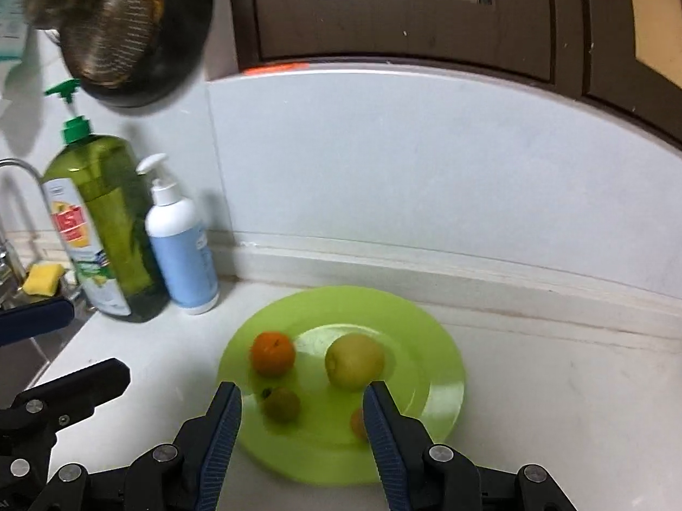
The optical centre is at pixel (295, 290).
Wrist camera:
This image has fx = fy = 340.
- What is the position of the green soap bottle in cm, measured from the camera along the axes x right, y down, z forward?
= -20.0, -9.7, 27.9
